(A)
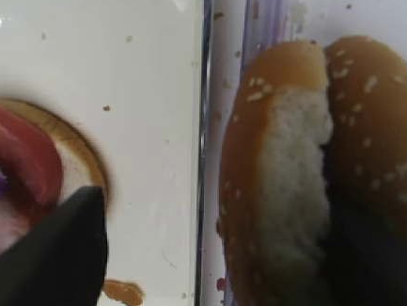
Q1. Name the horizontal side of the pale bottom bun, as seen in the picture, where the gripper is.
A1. Left

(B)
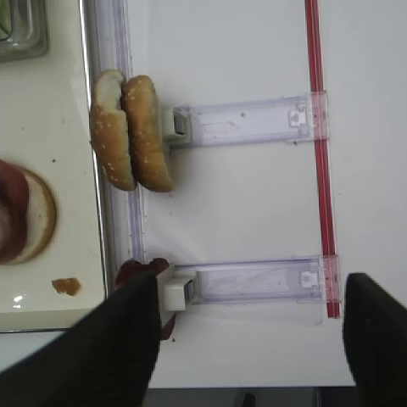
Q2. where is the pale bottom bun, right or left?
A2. Left

